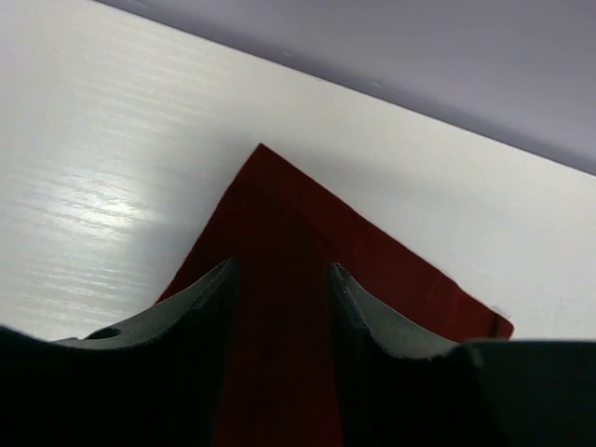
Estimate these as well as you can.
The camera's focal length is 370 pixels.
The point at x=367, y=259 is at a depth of 18.3cm.
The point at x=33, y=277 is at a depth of 14.3cm.
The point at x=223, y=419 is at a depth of 16.1cm.
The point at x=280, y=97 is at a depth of 16.9cm.
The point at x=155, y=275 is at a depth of 15.7cm.
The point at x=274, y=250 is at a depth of 16.9cm.
